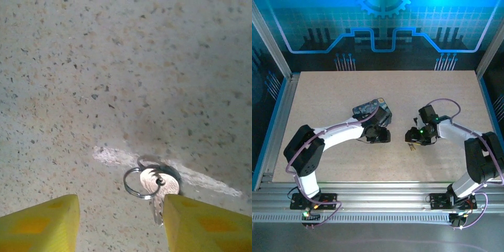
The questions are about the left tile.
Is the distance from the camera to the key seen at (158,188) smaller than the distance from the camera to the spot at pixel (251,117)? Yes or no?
no
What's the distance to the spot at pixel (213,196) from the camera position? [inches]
4.3 in
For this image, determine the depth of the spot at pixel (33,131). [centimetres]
15.3 cm
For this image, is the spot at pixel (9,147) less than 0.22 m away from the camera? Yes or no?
yes
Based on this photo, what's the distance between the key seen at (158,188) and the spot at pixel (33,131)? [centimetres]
10.0 cm
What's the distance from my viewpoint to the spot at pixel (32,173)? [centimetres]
16.8 cm
